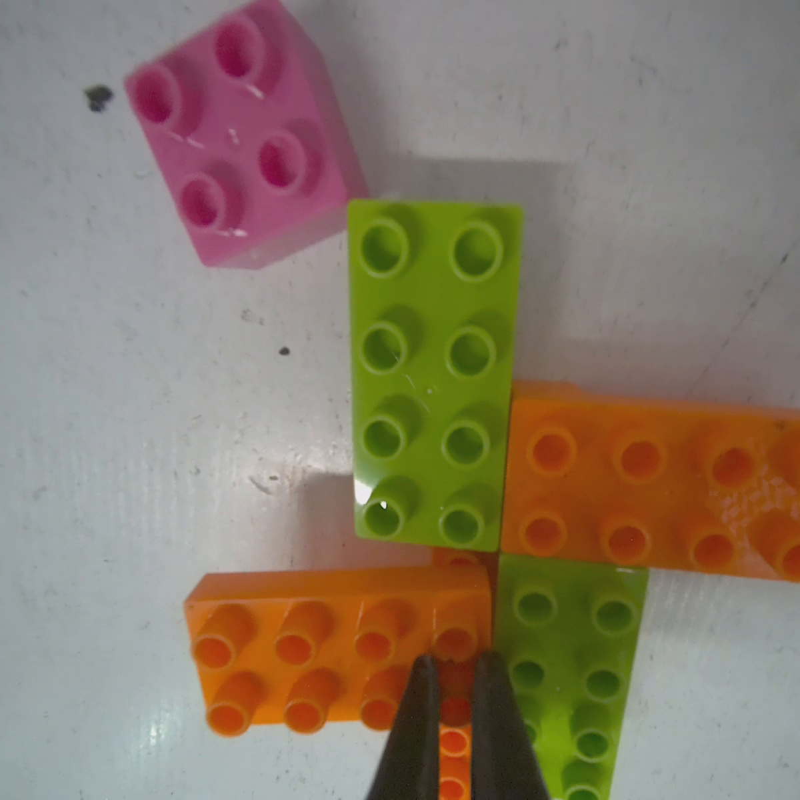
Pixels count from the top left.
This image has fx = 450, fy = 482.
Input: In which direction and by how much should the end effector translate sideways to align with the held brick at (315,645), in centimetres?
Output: left: 2.3
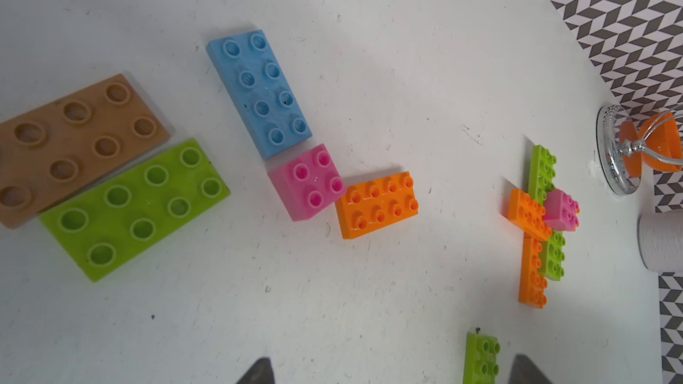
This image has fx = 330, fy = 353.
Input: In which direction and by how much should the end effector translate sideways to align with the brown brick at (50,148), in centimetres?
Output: left: 13.3
